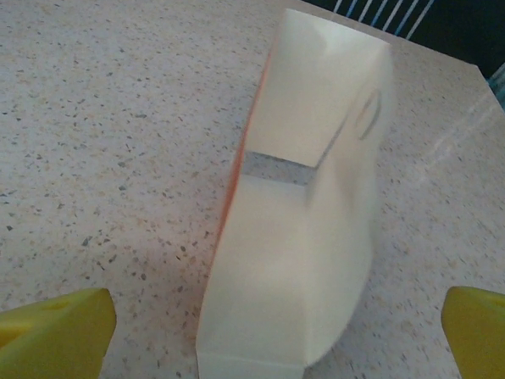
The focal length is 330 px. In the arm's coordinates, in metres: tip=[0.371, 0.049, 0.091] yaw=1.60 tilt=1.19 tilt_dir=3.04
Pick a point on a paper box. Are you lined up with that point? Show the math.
Paper box: at (296, 230)
Where the gripper would land, going straight down: (223, 365)
Gap right in the image ≈ 0.038 m
Gap up in the image ≈ 0.078 m
Image right, in the arm's axes = (cos(yaw), sin(yaw)) = (cos(1.60), sin(1.60)) = (-0.029, 1.000)
Image up, in the arm's axes = (-sin(yaw), cos(yaw)) = (-1.000, -0.029)
Move = gap right × image right + gap up × image up = 0.038 × (-0.029, 1.000) + 0.078 × (-1.000, -0.029) = (-0.079, 0.036) m
Target = tip + move = (0.371, 0.049) + (-0.079, 0.036) = (0.292, 0.085) m
Distance to move = √((-0.079)² + 0.036²) = 0.087 m
Lined up (within 0.02 m)? 0.087 ≥ 0.02, so no
